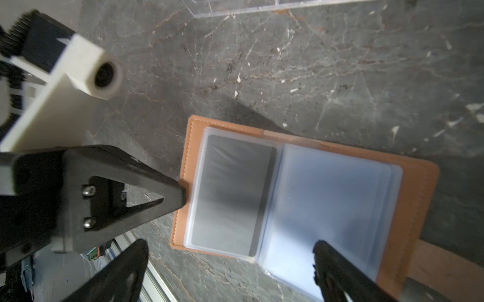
Operator: Would tapping the tan card holder @ column 416, row 199 from the left move it closer to the middle of the image?
A: no
B: yes
Robot: A
Operator: If you cut the photo in half but wanted to keep the part of the tan card holder @ column 416, row 199, which half would you throw away, right or left?
A: left
B: right
Robot: A
